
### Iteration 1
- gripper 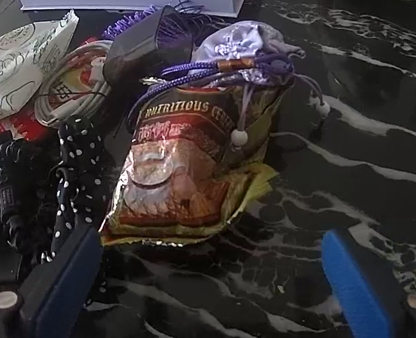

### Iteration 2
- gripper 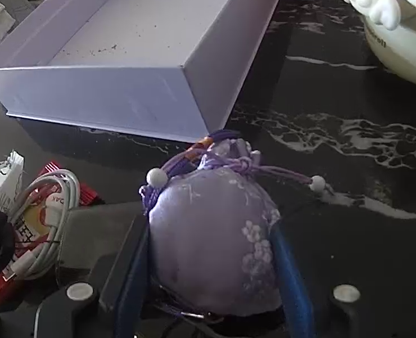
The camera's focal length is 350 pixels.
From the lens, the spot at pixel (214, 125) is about twenty centimetres away.
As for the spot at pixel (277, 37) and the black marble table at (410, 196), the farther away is the spot at pixel (277, 37).
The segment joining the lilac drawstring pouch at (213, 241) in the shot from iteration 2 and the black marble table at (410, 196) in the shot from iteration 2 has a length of eleven centimetres.
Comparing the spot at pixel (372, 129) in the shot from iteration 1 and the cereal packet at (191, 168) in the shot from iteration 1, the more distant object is the spot at pixel (372, 129) in the shot from iteration 1.
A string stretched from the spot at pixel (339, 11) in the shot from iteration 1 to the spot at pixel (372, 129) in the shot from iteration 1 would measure twelve centimetres.
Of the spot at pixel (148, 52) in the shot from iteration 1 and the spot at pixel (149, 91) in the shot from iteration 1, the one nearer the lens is the spot at pixel (149, 91) in the shot from iteration 1.
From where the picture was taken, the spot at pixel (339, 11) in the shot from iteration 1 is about twenty-four centimetres away.
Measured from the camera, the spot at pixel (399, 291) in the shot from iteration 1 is eight centimetres away.
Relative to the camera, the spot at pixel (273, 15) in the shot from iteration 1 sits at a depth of twenty-four centimetres.
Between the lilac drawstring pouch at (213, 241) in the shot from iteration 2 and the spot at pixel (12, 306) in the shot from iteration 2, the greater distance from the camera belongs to the spot at pixel (12, 306) in the shot from iteration 2.
